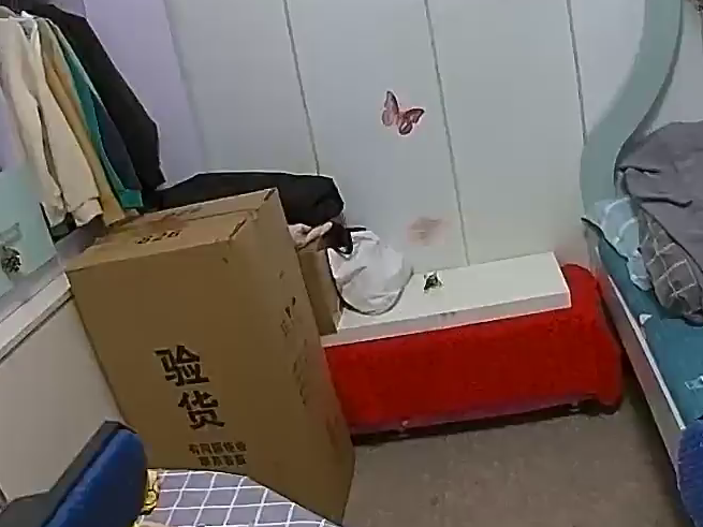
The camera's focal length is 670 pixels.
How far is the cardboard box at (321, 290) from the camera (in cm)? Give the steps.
Real size ~ 23.8 cm
Endpoints: (309, 246), (333, 331)
Size in pixels = sqrt((333 - 309)**2 + (331 - 246)**2) = 88 px
Depth = focal length * real size / size in pixels = 670 * 23.8 / 88 = 181.2 cm
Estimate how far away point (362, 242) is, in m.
1.881
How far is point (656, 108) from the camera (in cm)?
182.7
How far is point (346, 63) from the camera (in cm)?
184.9
